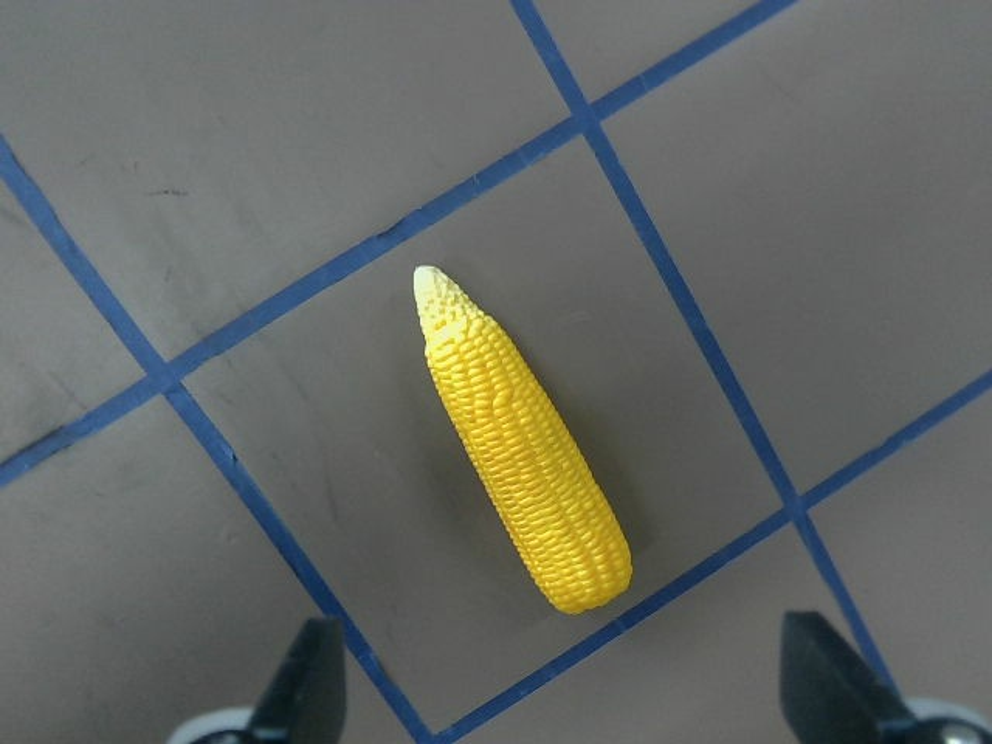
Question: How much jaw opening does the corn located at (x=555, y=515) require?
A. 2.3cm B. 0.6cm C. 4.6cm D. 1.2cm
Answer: C. 4.6cm

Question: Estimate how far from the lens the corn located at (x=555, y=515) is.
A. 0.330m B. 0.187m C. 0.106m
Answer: A. 0.330m

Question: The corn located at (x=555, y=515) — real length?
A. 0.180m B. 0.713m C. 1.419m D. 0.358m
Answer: A. 0.180m

